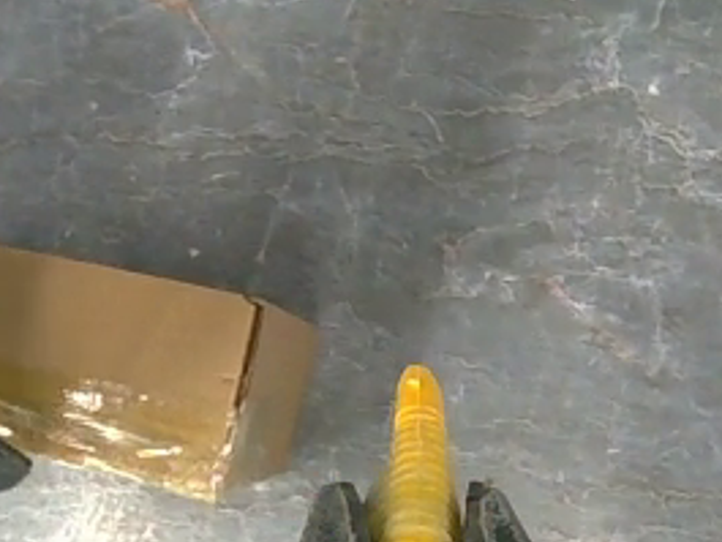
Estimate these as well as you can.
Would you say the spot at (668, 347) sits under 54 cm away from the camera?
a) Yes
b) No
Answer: a
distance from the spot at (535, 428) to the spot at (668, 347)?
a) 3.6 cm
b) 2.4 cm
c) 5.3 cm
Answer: c
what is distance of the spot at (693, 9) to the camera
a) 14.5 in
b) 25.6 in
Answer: a
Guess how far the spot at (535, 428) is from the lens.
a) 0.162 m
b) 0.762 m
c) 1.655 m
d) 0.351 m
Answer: d
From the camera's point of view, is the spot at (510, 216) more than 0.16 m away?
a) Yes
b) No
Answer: a
